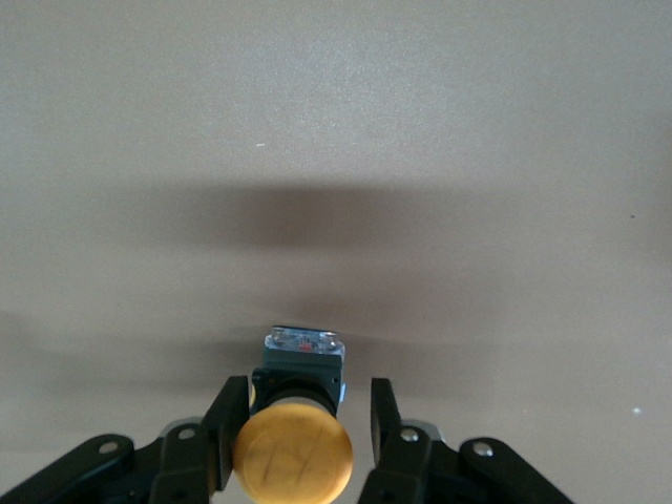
(1) how far r the fingers from the yellow cap
Give it in millimetres. Digits only.
Solution: 36
